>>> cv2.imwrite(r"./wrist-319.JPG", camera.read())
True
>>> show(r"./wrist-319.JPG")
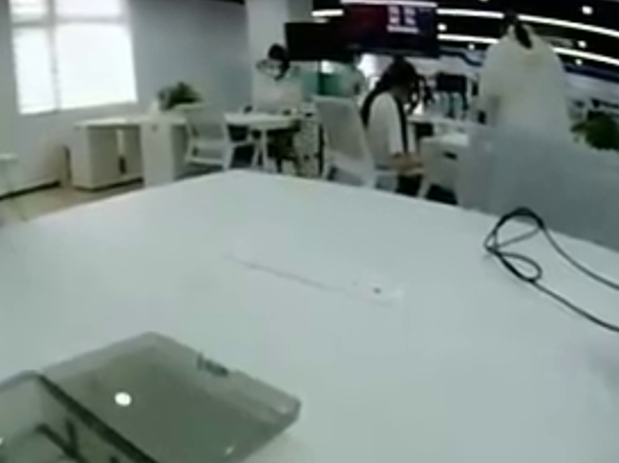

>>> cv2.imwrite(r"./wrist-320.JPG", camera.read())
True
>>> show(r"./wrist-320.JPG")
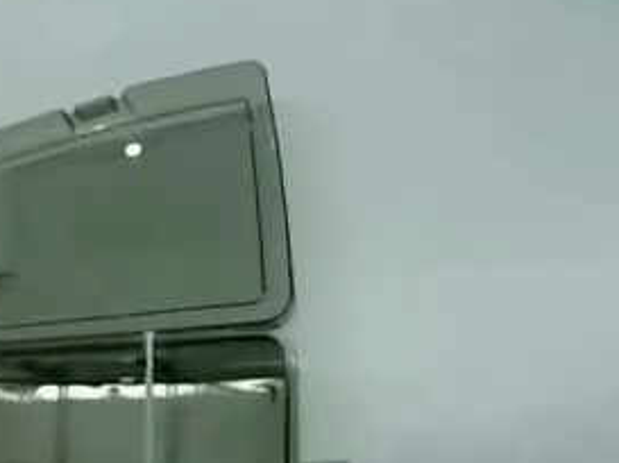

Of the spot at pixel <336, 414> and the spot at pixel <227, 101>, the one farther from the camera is the spot at pixel <227, 101>.
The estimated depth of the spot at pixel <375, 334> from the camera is 0.6 feet.
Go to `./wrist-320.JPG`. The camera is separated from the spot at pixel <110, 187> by 0.6 feet.
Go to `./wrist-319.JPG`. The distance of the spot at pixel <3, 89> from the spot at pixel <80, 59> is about 3.4 feet.
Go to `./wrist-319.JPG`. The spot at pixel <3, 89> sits 13.9 feet from the camera.
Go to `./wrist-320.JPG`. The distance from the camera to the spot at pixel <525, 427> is 0.5 feet.
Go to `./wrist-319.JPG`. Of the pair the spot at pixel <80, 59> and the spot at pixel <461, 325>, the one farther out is the spot at pixel <80, 59>.
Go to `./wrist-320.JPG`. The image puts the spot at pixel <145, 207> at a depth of 0.6 feet.
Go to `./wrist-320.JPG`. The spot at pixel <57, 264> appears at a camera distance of 0.6 feet.
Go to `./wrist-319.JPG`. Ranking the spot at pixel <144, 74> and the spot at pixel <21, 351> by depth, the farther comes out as the spot at pixel <144, 74>.
